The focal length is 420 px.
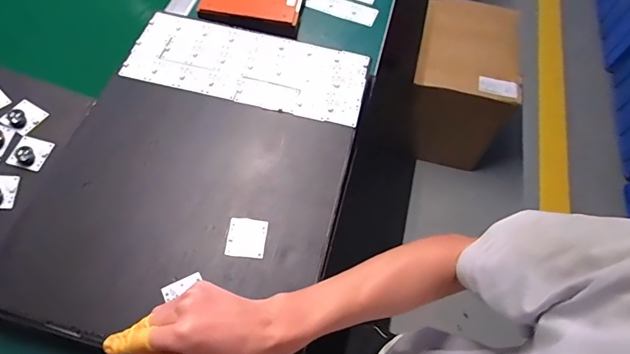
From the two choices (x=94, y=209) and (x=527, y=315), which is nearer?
(x=527, y=315)

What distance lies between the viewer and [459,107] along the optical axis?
118.4 centimetres

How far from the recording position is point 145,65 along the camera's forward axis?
2.012ft

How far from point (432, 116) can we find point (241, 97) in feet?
2.60

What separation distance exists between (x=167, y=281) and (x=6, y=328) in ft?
0.59

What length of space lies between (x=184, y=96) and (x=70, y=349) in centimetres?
34.9

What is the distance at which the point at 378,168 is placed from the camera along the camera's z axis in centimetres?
147.9

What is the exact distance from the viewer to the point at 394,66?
3.774 feet

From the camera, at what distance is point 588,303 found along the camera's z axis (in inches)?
11.99

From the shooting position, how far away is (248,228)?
1.641ft

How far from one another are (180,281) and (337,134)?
0.28 m

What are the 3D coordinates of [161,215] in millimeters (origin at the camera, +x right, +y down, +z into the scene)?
(-192, 48, 512)

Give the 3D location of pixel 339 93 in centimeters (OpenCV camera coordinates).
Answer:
(3.5, -12.3, 61.6)

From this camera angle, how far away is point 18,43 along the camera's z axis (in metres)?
1.15

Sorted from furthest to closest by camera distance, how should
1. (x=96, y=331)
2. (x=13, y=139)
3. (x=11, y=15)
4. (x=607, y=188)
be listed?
(x=607, y=188) → (x=11, y=15) → (x=13, y=139) → (x=96, y=331)

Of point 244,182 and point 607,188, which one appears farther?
point 607,188

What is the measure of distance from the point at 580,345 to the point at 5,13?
1.41 meters

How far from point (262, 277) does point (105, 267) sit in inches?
7.31

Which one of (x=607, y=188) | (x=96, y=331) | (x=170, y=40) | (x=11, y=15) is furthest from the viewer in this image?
(x=607, y=188)

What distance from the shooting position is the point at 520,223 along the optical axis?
1.424ft

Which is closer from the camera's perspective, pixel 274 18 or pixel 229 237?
pixel 229 237

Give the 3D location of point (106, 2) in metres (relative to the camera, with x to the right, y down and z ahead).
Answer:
(-0.622, -0.520, 1.226)

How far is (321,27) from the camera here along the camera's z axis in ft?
2.46
